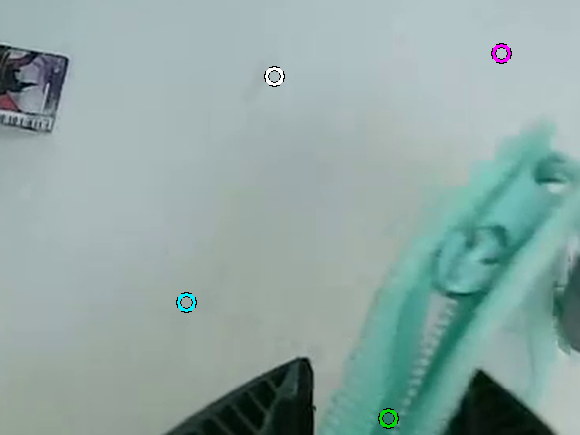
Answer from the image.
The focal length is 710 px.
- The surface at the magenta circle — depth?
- 342 millimetres
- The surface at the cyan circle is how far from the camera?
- 360 millimetres
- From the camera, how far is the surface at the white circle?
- 386 millimetres
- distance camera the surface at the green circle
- 125 millimetres
